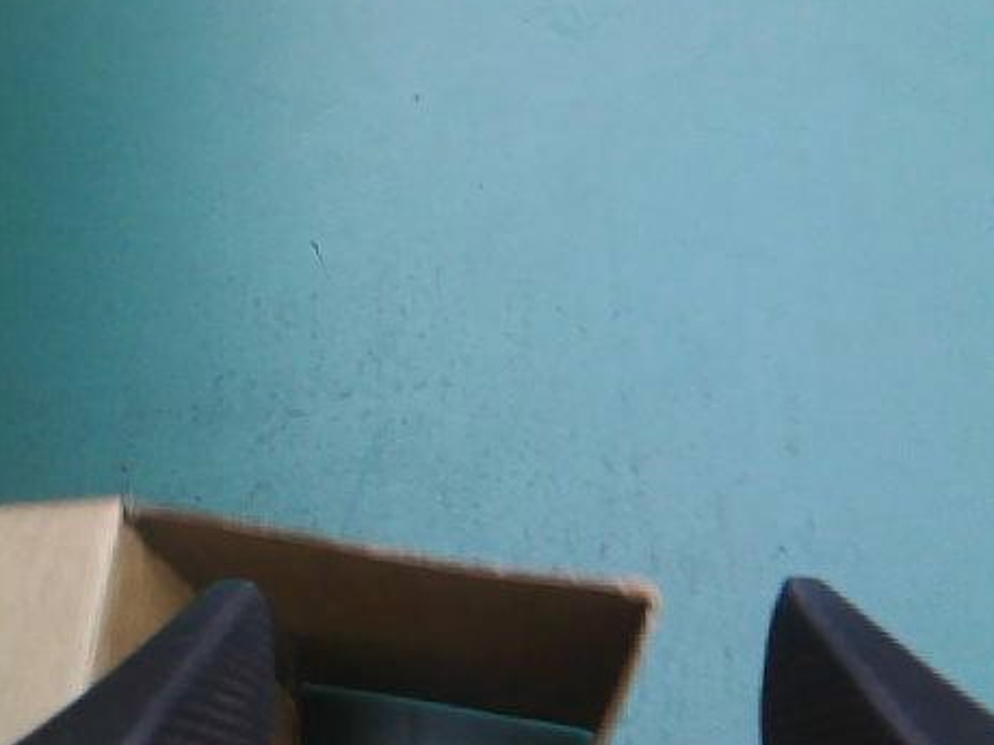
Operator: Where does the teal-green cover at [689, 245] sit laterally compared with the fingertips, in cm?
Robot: 7.9 right
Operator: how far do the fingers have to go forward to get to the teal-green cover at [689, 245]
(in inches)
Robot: 13.4
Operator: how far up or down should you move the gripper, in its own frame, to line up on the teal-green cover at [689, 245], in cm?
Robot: 3.6 down
